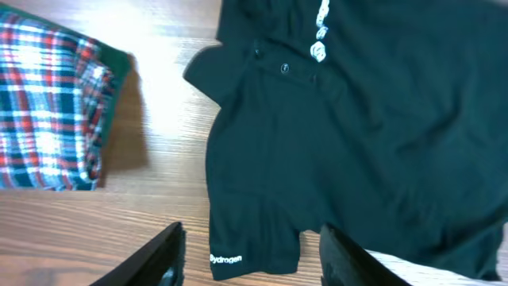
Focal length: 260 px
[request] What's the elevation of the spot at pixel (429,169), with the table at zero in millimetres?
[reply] 0 mm.
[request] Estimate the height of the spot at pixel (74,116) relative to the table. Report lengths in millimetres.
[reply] 66 mm.
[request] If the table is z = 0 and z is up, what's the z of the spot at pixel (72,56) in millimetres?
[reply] 61 mm.
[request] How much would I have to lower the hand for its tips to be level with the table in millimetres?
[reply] 281 mm.
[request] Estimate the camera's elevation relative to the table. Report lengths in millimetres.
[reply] 369 mm.
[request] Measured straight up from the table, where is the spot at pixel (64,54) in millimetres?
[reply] 63 mm.
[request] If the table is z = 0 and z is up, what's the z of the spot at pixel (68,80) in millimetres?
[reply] 66 mm.
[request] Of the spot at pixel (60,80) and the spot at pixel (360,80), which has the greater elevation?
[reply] The spot at pixel (60,80).
